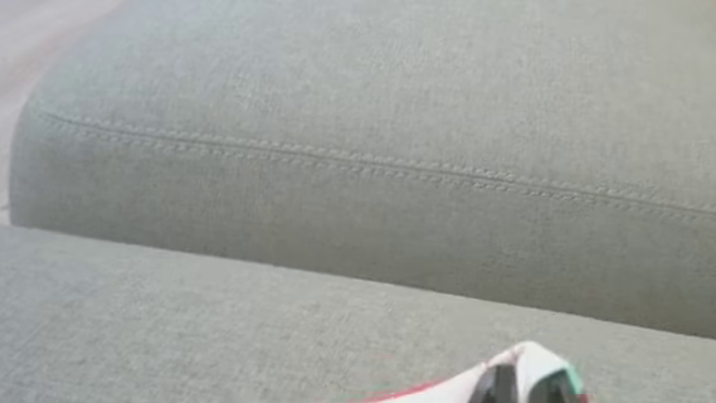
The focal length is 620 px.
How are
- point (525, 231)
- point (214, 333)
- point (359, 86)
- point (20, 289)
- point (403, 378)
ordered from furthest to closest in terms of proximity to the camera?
point (359, 86) > point (525, 231) > point (20, 289) > point (214, 333) > point (403, 378)

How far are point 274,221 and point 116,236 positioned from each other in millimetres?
96

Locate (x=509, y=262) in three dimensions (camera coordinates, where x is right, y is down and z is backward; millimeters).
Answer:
(89, 35, -369)

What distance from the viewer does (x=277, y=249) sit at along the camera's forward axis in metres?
0.40

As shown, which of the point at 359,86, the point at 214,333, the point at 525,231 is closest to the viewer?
the point at 214,333

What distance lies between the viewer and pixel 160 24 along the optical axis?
0.48 metres

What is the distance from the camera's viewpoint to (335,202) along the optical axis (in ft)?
1.27

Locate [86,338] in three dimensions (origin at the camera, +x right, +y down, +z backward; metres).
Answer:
(-0.081, 0.043, -0.209)

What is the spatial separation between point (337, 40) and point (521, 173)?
0.520 feet

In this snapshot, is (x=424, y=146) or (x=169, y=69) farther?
(x=169, y=69)

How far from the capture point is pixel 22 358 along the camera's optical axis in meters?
0.20

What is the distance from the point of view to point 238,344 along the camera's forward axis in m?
0.21

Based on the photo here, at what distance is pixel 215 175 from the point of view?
1.317 ft

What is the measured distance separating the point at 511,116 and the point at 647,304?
14.4 cm

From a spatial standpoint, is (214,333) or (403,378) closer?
(403,378)

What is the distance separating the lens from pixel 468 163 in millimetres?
378

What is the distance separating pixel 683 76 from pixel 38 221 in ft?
1.45

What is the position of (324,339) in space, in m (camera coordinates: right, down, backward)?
(-0.012, 0.045, -0.210)

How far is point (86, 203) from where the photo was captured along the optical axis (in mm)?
420

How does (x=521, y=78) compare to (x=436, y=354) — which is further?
(x=521, y=78)

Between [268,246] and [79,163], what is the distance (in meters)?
0.12

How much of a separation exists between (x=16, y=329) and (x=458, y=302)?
5.59 inches

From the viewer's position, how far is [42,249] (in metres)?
0.26
